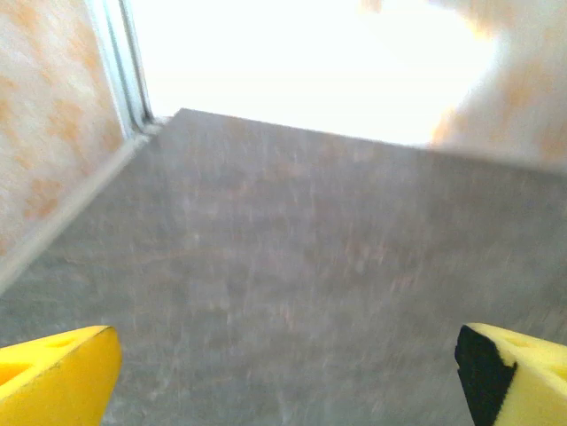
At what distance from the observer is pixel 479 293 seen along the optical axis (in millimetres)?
303

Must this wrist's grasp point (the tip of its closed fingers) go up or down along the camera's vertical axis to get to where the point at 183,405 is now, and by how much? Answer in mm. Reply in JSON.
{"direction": "down", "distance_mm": 89}

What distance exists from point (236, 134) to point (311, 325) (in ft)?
0.948

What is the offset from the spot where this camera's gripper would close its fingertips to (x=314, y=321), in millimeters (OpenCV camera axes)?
(26, 50, 181)

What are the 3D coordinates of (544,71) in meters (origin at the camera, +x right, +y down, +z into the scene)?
(0.300, -0.161, 0.391)

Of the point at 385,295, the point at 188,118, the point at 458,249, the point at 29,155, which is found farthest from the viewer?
the point at 188,118

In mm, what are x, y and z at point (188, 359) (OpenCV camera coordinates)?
(-64, 103, 246)

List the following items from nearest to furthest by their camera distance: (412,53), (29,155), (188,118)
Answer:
(29,155), (412,53), (188,118)

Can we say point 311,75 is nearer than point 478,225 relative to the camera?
No

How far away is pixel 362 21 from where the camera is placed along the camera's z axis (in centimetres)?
39.7

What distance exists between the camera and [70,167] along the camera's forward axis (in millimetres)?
428

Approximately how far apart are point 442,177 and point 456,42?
0.506ft

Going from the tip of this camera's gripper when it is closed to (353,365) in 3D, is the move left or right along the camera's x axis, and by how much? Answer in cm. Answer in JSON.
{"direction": "right", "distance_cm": 5.3}

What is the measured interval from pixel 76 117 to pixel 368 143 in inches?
14.68

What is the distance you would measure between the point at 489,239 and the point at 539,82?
202mm

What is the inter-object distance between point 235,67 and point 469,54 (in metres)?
0.286

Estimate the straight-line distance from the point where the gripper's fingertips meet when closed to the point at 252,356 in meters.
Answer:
0.172

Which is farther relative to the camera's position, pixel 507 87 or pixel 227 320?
pixel 507 87

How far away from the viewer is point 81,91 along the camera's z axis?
0.419 metres

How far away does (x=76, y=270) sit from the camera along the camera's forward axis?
0.294 metres

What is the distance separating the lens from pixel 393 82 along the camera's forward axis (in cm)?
43.4

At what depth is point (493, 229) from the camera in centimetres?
36.4

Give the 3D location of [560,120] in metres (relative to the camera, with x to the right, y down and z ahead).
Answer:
(0.343, -0.114, 0.421)

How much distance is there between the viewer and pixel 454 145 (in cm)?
47.0

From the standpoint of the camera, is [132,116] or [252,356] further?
[132,116]

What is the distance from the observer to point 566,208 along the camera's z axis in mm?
399

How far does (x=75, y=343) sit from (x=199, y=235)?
253mm
